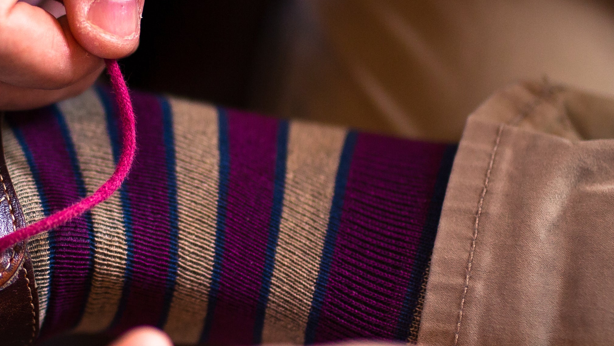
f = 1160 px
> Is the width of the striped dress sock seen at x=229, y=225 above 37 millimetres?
yes
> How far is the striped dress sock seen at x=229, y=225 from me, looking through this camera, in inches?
17.7 inches from the camera.
